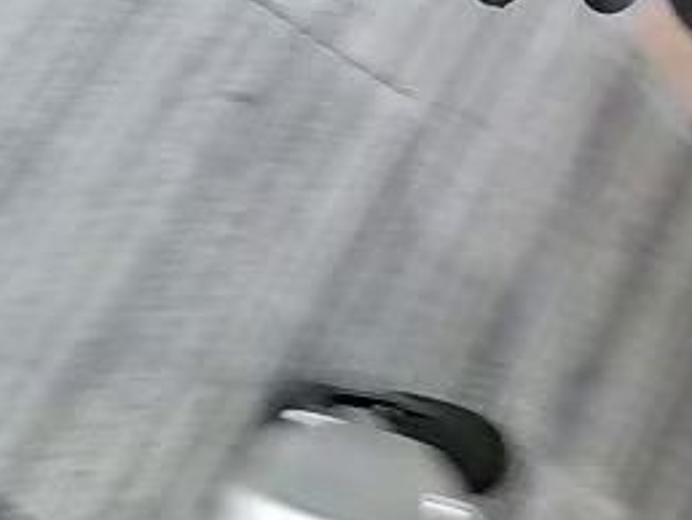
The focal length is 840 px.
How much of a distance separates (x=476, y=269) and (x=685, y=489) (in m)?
0.24

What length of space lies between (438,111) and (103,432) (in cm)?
33.7

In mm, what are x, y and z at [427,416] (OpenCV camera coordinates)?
(61, 114, 620)

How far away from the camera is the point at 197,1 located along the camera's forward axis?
640 mm

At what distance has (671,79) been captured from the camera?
0.67 m

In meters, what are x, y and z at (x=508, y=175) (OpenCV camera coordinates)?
(0.129, -0.067, 0.653)

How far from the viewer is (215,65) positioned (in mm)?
638

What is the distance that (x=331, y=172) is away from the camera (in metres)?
0.64

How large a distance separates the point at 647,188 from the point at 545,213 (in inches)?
3.59

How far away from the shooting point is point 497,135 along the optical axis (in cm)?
65.5

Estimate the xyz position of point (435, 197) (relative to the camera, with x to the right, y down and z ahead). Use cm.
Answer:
(7.0, -4.9, 64.7)

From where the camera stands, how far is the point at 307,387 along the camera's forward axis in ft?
2.06

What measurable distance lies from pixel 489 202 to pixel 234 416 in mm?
248

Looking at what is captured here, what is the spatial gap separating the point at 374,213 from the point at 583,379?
209 millimetres

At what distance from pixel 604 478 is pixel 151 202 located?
0.40 m

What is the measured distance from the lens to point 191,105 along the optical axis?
0.63 m

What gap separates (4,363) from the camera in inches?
24.11

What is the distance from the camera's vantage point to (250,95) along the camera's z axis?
63.9 cm
